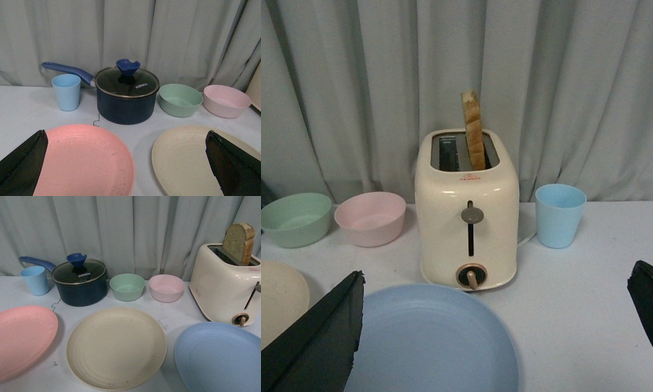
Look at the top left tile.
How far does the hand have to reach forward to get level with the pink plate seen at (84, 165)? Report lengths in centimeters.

The pink plate seen at (84, 165): 18.1 centimeters.

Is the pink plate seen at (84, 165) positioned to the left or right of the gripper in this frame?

It's left for the pink plate seen at (84, 165).

